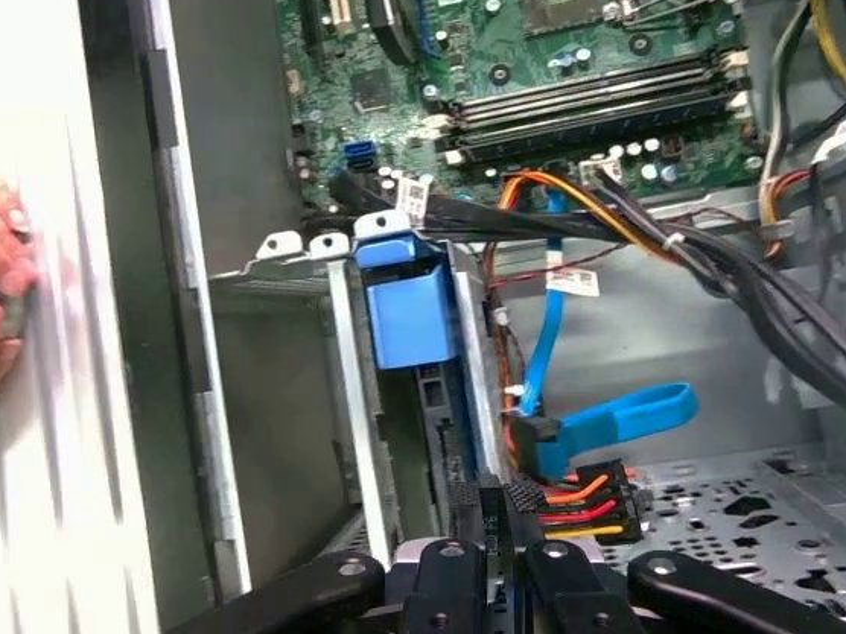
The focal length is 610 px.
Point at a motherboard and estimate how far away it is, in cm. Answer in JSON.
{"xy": [469, 44], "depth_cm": 33.2}
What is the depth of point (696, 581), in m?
0.101
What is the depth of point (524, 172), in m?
0.293
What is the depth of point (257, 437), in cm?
23.4
